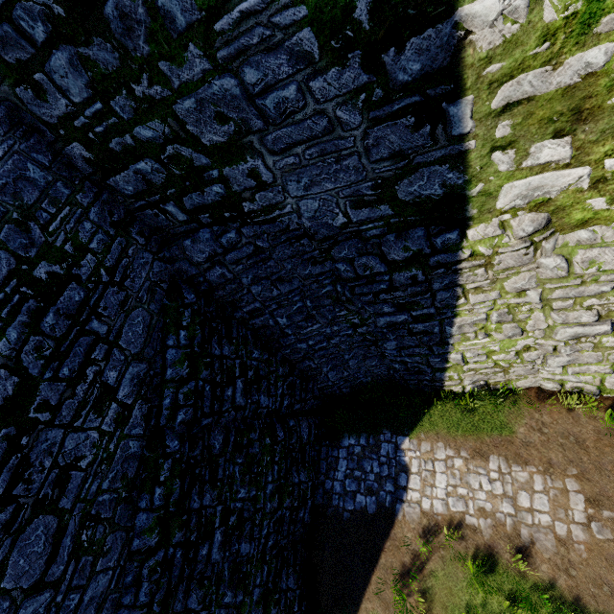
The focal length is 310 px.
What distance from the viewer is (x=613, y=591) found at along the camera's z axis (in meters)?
6.05

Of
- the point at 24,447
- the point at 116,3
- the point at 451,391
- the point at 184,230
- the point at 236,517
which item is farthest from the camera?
the point at 451,391

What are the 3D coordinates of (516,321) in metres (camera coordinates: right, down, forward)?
(4.49, 0.32, 6.57)

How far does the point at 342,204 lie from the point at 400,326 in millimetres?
3554

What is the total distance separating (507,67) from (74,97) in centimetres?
548

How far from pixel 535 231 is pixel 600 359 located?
4.03 metres

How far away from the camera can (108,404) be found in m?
5.50

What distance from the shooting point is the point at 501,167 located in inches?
165

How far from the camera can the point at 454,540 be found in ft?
24.2

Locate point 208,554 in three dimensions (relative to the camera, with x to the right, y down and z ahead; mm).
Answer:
(-2092, 5276, 6531)

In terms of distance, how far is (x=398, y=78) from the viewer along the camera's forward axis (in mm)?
3480

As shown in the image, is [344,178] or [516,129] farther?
[344,178]

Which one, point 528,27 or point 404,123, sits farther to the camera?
point 404,123

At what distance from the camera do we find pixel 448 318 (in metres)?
6.88

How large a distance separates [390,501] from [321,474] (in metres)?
2.14

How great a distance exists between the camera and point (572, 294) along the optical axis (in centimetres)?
550

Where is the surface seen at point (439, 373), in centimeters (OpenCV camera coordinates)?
(362, 182, 838)

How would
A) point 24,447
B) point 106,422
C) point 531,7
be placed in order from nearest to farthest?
1. point 531,7
2. point 24,447
3. point 106,422

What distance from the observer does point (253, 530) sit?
7.42 meters

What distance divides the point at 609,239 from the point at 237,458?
8.29 m

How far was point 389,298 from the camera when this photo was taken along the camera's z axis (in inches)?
267

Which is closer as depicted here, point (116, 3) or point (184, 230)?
point (116, 3)

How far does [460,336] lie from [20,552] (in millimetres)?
8580
